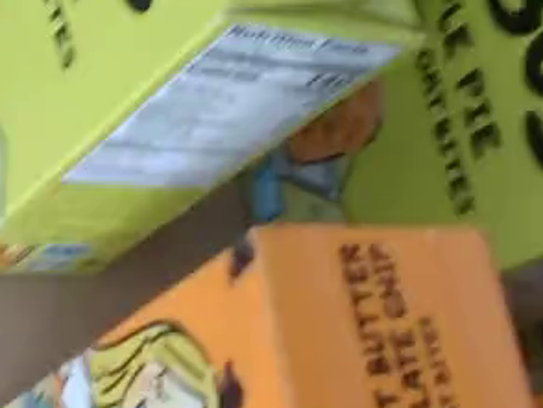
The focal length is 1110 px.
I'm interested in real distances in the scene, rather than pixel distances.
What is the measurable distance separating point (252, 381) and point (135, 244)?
166 mm

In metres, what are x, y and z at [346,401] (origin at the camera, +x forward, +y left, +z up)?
(0.171, -0.011, -0.030)

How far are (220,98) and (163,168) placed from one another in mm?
37

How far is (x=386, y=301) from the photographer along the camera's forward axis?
0.594 ft

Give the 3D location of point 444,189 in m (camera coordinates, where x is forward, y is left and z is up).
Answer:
(0.289, -0.044, 0.004)

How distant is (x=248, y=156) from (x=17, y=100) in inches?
2.18

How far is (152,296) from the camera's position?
33.2 centimetres

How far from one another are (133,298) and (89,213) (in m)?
0.06

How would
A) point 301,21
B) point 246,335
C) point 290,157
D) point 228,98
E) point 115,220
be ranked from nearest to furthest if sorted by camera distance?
1. point 246,335
2. point 301,21
3. point 228,98
4. point 115,220
5. point 290,157

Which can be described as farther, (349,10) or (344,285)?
(349,10)

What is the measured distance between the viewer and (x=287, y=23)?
0.652ft

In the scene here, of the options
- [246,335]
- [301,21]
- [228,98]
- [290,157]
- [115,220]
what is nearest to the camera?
[246,335]

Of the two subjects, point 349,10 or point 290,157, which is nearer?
point 349,10

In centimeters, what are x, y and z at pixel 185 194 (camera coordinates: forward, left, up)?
(27.5, 2.1, 0.2)

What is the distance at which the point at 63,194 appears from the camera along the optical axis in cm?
25.8

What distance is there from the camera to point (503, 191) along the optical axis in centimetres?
27.3

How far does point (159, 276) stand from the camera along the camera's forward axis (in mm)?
335

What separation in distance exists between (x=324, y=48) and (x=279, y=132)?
1.53 inches

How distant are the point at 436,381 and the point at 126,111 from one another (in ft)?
0.27

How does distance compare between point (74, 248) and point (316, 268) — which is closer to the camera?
point (316, 268)

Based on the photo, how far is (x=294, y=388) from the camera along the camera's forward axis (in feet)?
0.55

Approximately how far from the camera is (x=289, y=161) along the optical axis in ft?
1.14

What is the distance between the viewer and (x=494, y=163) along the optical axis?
27.6 cm
